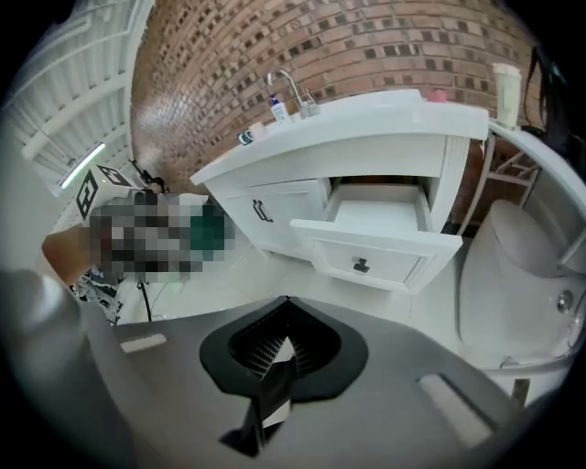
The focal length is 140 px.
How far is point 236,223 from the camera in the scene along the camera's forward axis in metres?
0.877

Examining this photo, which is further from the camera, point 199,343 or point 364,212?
point 364,212

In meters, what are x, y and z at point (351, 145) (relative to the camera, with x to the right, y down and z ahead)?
(0.129, -0.190, 0.265)

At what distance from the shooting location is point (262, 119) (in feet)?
2.547

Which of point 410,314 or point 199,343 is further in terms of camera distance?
point 410,314

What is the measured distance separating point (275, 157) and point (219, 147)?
3.820 ft

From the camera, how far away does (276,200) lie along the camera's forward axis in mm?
524

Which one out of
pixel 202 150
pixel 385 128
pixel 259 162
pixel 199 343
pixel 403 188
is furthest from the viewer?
pixel 202 150

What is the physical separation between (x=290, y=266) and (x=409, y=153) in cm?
89.9

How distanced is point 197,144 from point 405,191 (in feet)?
6.139

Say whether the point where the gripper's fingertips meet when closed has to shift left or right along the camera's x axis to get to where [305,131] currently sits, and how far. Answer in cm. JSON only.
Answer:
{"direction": "right", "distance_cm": 3.4}

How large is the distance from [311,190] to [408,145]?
281 millimetres

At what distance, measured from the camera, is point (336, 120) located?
216mm

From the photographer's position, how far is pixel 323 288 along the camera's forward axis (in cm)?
77.8

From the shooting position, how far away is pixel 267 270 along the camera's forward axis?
1.020m

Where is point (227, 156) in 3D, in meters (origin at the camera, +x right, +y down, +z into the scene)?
(-0.233, -0.266, 0.430)

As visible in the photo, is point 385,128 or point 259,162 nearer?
point 385,128

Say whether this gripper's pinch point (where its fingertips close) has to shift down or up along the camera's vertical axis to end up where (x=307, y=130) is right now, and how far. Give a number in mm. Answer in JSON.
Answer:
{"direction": "up", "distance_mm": 268}

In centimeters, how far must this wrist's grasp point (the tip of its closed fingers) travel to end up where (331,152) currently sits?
32.4

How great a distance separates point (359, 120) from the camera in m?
0.197

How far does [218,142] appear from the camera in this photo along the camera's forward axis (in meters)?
1.084

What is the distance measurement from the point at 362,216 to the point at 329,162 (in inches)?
7.30

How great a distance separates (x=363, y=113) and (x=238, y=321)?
12.64 inches

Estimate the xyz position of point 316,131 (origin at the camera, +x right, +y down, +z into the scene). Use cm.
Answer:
(4.9, -20.8, 25.0)

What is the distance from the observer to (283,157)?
1.202 ft

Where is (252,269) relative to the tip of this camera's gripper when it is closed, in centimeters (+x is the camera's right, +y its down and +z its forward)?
(-32.7, 26.7, 97.9)

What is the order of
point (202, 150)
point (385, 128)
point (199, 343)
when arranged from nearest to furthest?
point (199, 343) → point (385, 128) → point (202, 150)
